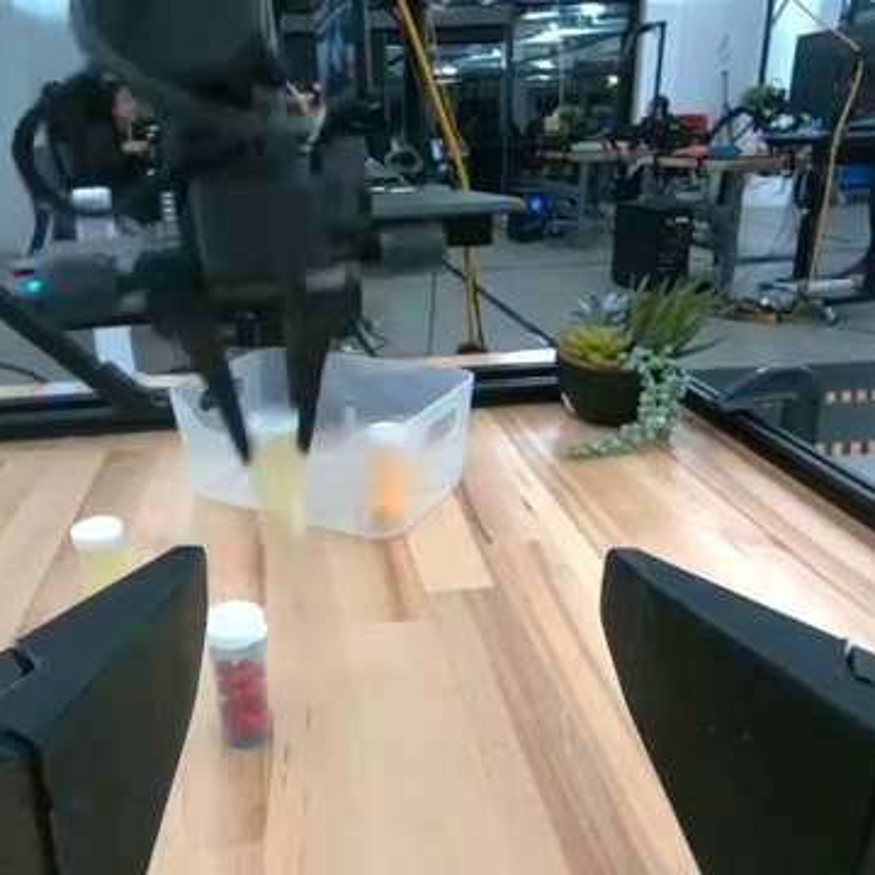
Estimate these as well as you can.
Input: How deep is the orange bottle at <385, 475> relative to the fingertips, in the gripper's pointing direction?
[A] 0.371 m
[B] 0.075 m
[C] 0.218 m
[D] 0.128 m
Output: A
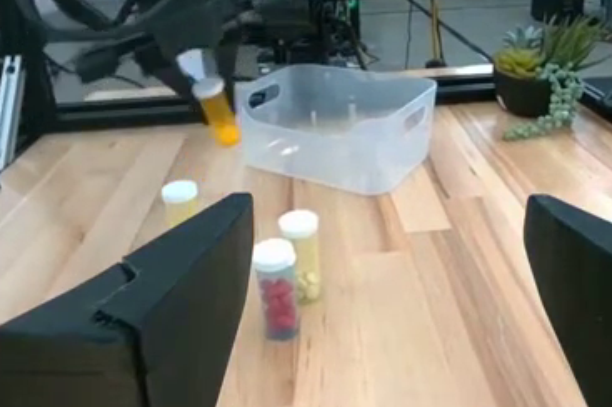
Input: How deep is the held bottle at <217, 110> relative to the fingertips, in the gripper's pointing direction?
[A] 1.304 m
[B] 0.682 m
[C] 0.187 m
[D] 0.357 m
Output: D
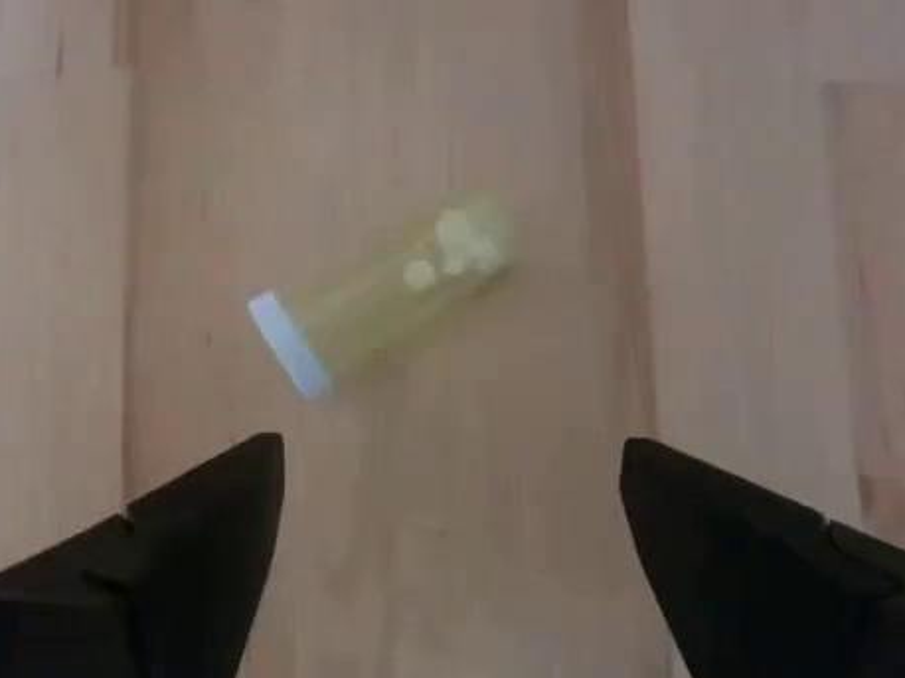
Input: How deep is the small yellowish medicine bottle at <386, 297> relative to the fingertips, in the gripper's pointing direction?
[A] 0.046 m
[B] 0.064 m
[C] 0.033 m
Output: B
